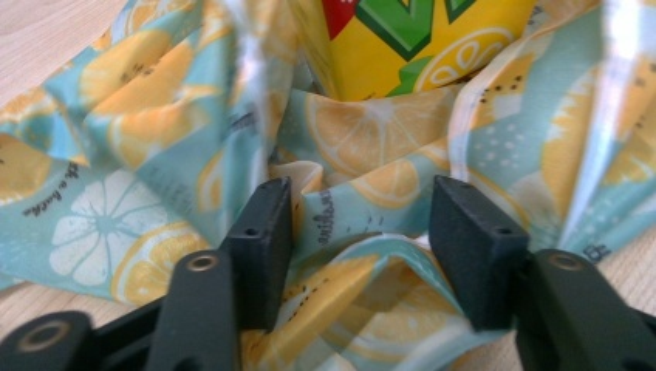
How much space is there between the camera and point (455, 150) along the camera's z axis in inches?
3.84

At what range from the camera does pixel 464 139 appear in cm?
9.8

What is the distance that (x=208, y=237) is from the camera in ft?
0.326

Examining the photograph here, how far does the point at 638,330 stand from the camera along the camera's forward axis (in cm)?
4.9

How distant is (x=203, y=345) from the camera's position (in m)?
0.050

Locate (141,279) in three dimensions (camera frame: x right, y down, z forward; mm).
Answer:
(-55, 28, 99)

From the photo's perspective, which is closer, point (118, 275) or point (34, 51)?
point (118, 275)

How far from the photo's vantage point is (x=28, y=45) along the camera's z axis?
191mm

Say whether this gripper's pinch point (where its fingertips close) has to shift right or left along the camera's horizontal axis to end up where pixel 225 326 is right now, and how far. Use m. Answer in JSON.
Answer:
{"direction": "left", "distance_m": 0.026}

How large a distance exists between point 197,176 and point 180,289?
0.046 m

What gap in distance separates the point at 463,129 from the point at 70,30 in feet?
0.723

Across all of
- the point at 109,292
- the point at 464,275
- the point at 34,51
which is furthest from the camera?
the point at 34,51

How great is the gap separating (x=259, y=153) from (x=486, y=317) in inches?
2.86

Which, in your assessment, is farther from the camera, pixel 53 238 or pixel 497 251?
pixel 53 238

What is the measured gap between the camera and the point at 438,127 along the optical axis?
108 mm

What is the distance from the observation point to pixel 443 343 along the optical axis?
3.07 inches

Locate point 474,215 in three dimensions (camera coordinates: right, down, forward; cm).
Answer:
(3.3, 0.7, 7.6)

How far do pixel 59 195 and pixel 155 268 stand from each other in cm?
5.0

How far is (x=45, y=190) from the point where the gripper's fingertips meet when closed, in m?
0.109

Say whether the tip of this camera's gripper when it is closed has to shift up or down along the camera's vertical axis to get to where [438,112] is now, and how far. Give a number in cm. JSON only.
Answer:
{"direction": "up", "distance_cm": 3.2}

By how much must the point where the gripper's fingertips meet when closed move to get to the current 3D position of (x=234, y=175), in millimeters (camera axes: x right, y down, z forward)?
(-37, -11, -14)

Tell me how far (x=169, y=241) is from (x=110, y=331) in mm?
41

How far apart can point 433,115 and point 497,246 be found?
5.5 cm

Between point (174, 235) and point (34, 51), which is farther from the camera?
point (34, 51)

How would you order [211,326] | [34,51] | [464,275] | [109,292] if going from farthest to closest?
[34,51]
[109,292]
[464,275]
[211,326]

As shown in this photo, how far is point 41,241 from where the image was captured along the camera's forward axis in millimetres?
113

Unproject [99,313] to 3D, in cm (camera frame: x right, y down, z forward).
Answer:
(-6.8, 3.8, 10.0)
